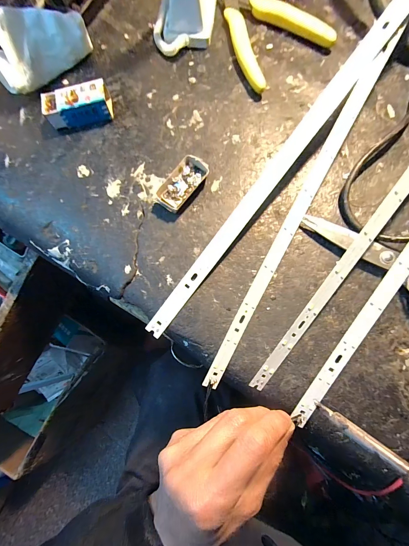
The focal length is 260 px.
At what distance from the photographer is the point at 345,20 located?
0.300 m

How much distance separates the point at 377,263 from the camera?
21.9 cm

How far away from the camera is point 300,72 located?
28.6 cm

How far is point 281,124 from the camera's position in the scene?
0.882 ft

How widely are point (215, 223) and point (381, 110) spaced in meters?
0.177

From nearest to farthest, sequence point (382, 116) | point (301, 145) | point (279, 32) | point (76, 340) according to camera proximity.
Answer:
1. point (301, 145)
2. point (382, 116)
3. point (279, 32)
4. point (76, 340)

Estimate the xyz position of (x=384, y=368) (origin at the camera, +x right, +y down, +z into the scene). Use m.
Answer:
(0.144, 0.078, 0.201)

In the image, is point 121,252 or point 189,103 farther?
point 189,103

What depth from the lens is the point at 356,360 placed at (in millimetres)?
204

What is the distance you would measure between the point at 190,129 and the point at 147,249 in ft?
0.394

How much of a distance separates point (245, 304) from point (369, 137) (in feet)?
0.609

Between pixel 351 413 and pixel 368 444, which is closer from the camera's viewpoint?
pixel 368 444

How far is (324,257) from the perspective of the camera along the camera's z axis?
0.231 metres

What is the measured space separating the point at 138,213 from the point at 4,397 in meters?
0.419

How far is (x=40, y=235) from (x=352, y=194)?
28.9 cm

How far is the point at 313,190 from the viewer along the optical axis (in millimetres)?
231

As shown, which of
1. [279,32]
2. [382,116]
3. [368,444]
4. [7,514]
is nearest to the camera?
[368,444]

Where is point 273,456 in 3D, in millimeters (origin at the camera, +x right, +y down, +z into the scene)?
(52, 138, 172)

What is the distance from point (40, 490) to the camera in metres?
0.898

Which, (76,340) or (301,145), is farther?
(76,340)

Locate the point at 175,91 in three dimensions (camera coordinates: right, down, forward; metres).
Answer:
(-0.029, -0.166, 0.285)

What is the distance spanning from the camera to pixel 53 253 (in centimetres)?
25.3

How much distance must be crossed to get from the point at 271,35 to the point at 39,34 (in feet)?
0.713
